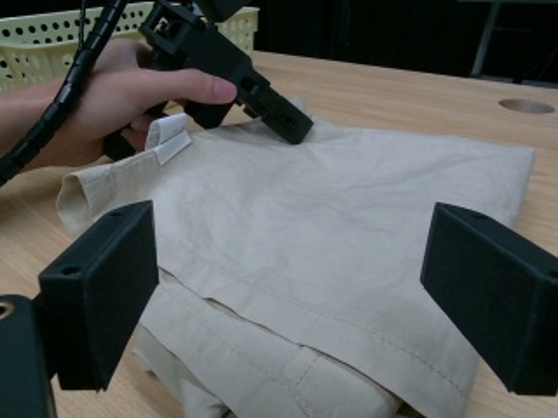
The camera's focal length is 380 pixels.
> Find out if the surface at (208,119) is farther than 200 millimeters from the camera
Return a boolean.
true
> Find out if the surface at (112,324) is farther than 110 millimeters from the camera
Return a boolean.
false
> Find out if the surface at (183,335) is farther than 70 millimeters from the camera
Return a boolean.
true
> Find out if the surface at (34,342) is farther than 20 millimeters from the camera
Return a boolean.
true
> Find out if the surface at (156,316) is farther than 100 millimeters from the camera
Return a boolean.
true
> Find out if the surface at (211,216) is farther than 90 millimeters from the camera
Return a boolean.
true
